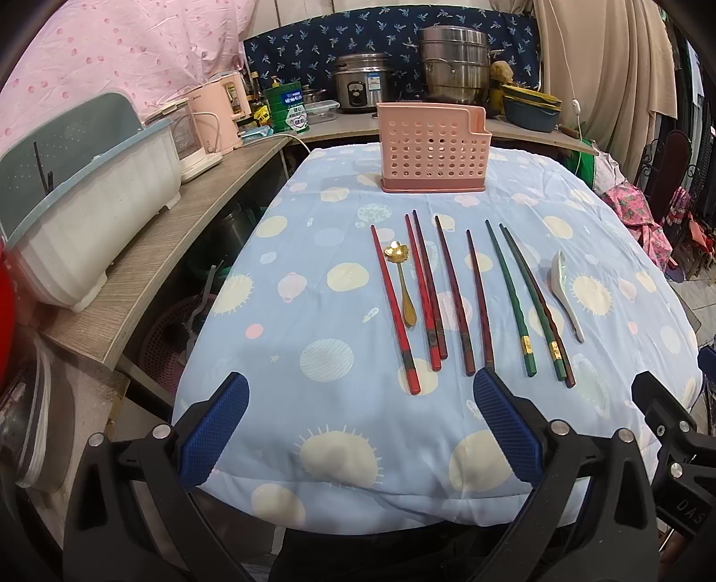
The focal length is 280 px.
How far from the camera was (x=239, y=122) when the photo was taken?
83.4cm

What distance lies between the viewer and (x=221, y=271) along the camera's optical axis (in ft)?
2.070

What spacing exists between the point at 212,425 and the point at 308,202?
1.346ft

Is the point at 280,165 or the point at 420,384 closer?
the point at 420,384

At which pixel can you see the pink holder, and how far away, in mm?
(432, 148), 378 mm

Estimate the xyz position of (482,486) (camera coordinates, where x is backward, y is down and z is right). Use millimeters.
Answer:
(-146, 142, 89)

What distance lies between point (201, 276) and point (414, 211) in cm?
57.2

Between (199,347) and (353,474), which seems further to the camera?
(199,347)

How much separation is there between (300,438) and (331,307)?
0.134 m

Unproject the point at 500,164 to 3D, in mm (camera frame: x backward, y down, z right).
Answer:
(-516, -285, 319)

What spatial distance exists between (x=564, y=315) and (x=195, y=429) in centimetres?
32.0

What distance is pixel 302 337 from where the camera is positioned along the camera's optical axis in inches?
10.11

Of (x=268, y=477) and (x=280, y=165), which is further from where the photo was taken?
(x=280, y=165)

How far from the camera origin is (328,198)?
0.435m

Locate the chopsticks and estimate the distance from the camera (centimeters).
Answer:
(455,293), 27.0 centimeters

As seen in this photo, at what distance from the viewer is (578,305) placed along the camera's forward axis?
9.45 inches

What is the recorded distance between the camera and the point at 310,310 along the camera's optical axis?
0.919ft

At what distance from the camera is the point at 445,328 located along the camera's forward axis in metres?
0.247

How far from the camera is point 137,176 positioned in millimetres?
323
